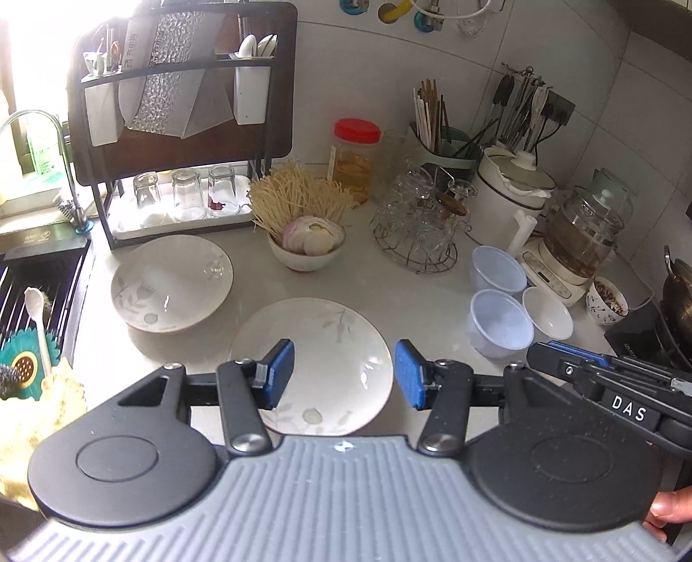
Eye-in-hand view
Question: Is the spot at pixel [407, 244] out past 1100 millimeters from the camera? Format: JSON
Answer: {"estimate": false}

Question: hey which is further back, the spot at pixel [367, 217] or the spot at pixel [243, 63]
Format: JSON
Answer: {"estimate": "spot at pixel [367, 217]"}

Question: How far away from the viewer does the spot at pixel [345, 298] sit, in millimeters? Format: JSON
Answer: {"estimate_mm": 495}

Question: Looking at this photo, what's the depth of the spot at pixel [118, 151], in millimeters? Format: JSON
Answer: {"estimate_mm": 421}

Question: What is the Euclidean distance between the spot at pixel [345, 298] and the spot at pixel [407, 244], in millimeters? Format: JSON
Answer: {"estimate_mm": 148}

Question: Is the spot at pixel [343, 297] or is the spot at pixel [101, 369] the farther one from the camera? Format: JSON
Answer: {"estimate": "spot at pixel [343, 297]"}

